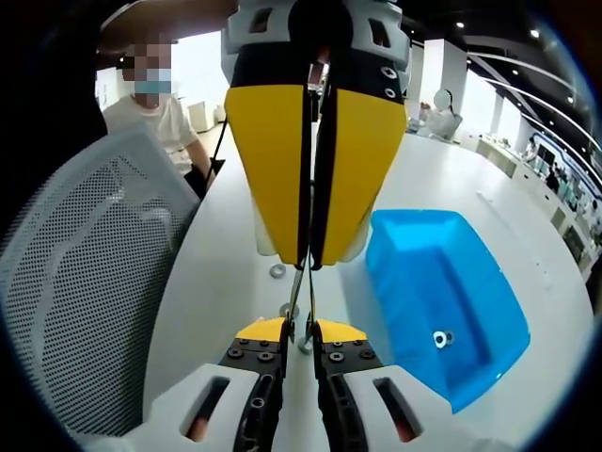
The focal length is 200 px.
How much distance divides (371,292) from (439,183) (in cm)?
32.9

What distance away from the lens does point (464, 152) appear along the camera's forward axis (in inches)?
25.36

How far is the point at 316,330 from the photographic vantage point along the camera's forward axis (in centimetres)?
8.9

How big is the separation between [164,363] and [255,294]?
105mm

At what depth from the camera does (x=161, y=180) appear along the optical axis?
0.204 metres

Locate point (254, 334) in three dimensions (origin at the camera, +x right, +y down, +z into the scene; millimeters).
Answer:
(-23, 49, 83)

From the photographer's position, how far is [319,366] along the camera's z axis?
6.9cm

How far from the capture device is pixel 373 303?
15.6 centimetres

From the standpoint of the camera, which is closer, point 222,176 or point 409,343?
point 409,343

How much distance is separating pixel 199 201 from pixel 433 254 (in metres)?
0.319

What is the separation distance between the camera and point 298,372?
0.374 feet

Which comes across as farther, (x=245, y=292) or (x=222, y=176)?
(x=222, y=176)

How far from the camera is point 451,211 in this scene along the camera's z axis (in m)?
0.173

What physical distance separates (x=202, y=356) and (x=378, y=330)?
140 millimetres

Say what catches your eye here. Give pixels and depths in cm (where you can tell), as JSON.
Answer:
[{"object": "counter", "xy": [221, 282], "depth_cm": 16.8}, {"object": "tweezers", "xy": [295, 296]}, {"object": "blue container", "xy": [442, 282], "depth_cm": 16.6}]

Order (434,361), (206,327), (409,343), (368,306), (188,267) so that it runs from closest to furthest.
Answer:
(434,361) < (409,343) < (206,327) < (368,306) < (188,267)

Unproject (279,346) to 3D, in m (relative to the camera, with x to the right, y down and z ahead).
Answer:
(-0.010, 0.050, 0.075)

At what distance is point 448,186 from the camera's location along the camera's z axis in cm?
33.4
